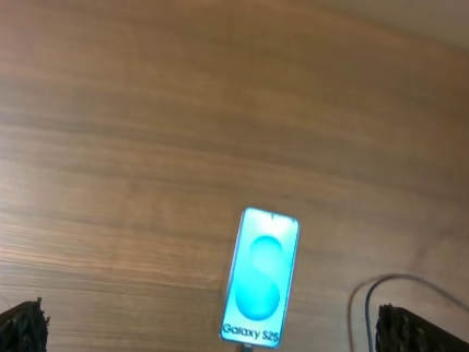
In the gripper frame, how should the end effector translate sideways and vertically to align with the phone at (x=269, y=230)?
Go 0.059m right and 0.140m down.
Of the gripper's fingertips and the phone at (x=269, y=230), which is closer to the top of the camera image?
The phone at (x=269, y=230) is nearer the top of the camera image than the gripper's fingertips.
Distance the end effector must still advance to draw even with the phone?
Looks like 0.279m.
